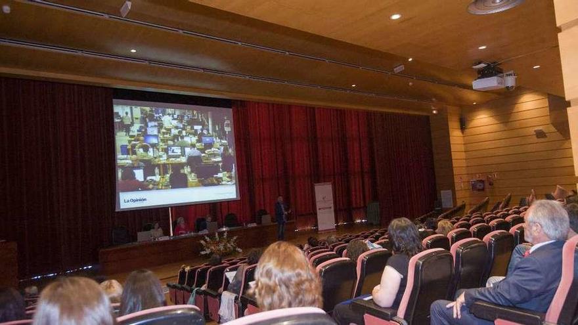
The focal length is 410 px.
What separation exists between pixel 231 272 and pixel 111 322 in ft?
10.9

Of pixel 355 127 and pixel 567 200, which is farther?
pixel 355 127

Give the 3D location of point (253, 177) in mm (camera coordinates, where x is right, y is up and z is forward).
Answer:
(-1103, -474, 12734)

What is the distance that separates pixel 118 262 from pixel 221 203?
12.7ft

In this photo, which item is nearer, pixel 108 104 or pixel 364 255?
pixel 364 255

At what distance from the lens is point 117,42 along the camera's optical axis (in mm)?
7281

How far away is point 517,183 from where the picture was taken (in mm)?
14844

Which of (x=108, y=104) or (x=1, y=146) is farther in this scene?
(x=108, y=104)

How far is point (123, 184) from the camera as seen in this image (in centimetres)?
989

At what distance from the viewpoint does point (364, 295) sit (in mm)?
3012

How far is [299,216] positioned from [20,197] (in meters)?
8.05

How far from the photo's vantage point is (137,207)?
9898 mm

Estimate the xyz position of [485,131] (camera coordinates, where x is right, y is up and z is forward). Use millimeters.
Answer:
(7734, 1218, 16000)

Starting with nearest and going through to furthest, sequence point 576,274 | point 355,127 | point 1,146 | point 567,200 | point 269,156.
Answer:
1. point 576,274
2. point 567,200
3. point 1,146
4. point 269,156
5. point 355,127

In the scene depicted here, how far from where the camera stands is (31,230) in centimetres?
871

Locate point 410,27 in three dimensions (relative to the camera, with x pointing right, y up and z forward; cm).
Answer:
(166, 184, 554)

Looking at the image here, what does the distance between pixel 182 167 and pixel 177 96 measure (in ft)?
6.38

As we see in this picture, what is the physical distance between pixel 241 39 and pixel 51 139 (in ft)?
16.6

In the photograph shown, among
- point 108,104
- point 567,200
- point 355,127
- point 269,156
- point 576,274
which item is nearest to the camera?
point 576,274

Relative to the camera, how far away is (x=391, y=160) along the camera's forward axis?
53.5 feet

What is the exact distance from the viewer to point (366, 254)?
2934 millimetres

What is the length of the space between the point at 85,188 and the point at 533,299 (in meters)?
9.63

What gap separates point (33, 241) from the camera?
871 cm
